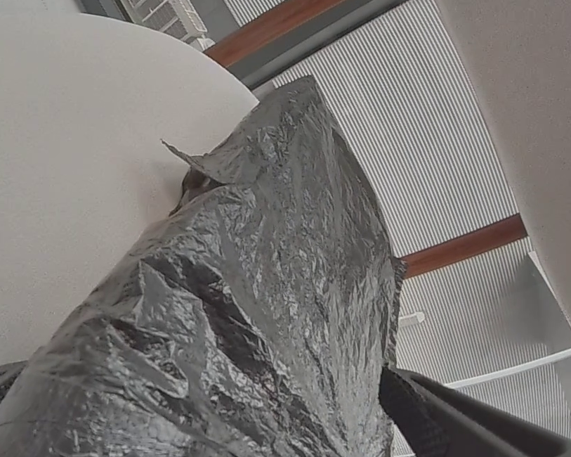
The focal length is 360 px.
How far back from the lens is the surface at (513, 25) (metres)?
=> 0.212 metres
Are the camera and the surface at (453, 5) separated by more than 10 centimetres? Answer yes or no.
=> Yes
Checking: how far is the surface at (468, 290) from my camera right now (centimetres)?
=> 78.2 centimetres
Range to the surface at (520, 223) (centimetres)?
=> 33.4 centimetres
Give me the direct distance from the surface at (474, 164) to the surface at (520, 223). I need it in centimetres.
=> 38.2 centimetres
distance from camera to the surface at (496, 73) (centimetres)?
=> 25.5 centimetres
